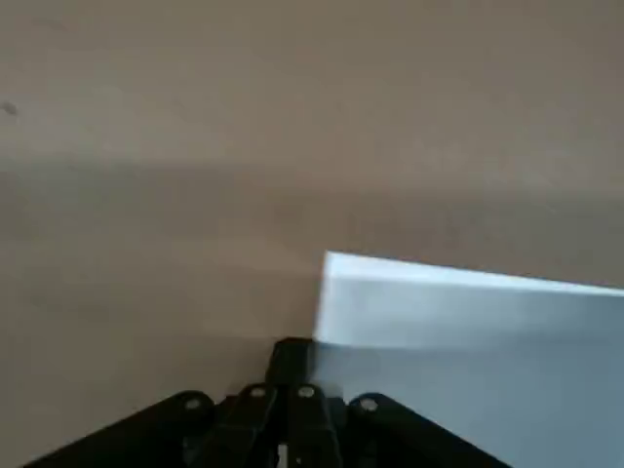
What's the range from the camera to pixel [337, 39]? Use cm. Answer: 14.4
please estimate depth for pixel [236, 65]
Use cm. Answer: 14.5
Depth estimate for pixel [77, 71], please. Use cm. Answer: 14.6
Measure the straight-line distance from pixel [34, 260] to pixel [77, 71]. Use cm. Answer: 7.9
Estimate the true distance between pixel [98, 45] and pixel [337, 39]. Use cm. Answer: 9.2
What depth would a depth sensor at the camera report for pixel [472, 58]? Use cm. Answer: 14.5
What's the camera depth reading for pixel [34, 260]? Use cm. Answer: 15.7
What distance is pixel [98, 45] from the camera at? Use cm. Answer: 14.4
